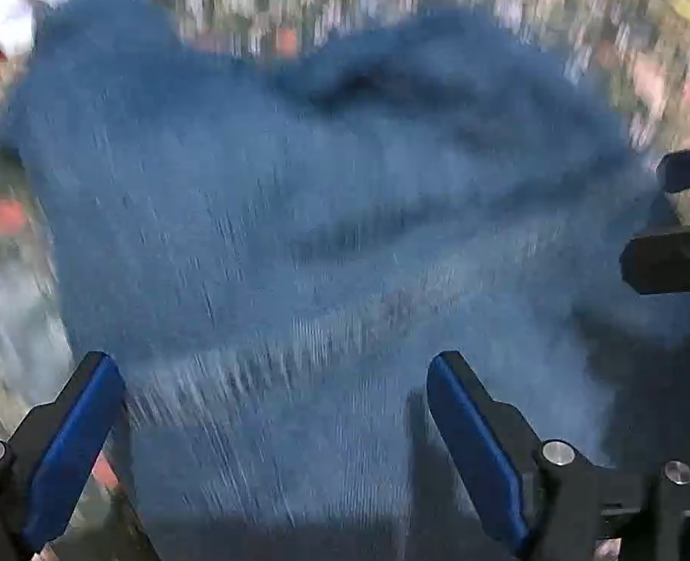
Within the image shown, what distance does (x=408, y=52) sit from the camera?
17.9 centimetres

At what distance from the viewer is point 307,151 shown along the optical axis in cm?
15.9

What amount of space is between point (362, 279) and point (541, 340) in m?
0.063

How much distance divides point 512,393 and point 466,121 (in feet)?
0.346

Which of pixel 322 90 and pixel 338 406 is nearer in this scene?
pixel 338 406

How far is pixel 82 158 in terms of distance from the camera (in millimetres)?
131

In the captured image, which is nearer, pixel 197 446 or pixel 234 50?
pixel 197 446

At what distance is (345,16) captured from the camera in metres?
0.322

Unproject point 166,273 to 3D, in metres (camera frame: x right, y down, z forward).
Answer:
(-0.051, -0.002, 0.126)

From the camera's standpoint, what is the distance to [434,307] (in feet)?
0.470

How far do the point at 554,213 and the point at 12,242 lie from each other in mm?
228

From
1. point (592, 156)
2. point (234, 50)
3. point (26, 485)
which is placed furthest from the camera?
point (234, 50)

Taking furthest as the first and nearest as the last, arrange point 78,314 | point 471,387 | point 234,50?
point 234,50 > point 78,314 > point 471,387

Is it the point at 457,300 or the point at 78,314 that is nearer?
the point at 78,314

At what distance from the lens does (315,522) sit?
11.7 cm

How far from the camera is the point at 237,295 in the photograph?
131mm

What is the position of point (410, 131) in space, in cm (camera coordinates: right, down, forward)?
(2.7, -5.7, 17.4)

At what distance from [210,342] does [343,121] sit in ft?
0.331

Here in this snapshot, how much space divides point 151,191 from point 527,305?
127 millimetres

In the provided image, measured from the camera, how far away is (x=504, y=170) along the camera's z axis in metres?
0.166

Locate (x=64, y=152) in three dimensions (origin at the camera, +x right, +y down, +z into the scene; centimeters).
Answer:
(-9.3, -4.2, 13.0)

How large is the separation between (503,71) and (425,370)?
13.0 centimetres

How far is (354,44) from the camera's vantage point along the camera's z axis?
179 millimetres
